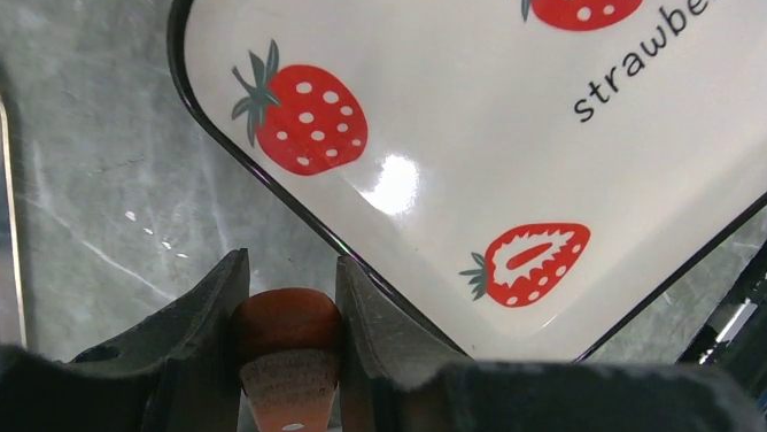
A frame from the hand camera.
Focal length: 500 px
In this image, the strawberry plate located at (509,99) sits on the gripper's right.
In the gripper's forward direction, the gap from the tips to the strawberry plate measures 10 cm.
